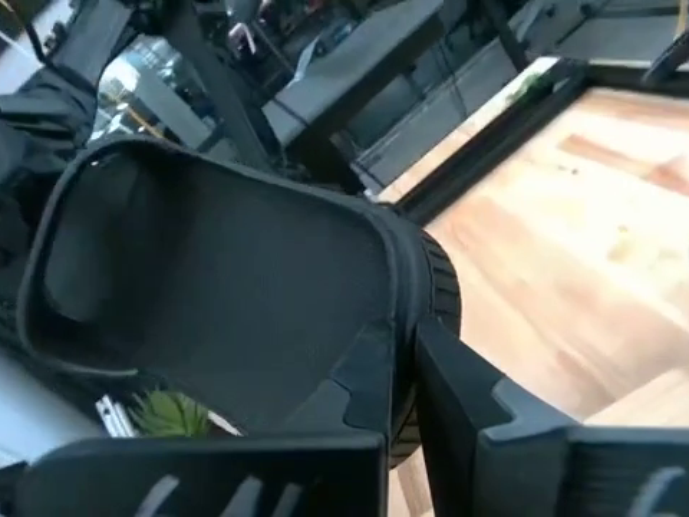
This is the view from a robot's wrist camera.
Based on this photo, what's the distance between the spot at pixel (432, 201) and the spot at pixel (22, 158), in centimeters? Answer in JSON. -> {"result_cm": 46.2}
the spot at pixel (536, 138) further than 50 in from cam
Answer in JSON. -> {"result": false}
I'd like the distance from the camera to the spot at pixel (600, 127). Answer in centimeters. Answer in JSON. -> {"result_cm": 50.2}
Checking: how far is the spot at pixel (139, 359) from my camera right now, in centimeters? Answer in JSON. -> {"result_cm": 16.4}
